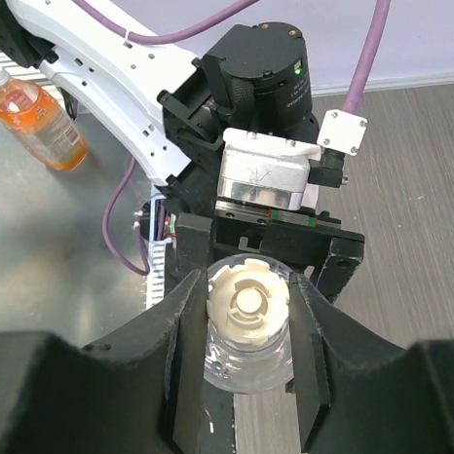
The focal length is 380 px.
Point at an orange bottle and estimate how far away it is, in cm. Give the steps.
Position in the image: (32, 114)
Edges: (13, 134), (51, 97)
Span in pixels = √((51 - 13)² + (134 - 97)²) = 53 px
Real span ≈ 8.3 cm
Depth = focal length × real span / span in pixels = 380 × 8.3 / 53 = 59.5 cm
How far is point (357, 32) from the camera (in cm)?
70.2
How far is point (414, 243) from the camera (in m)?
0.610
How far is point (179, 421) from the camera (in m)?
0.088
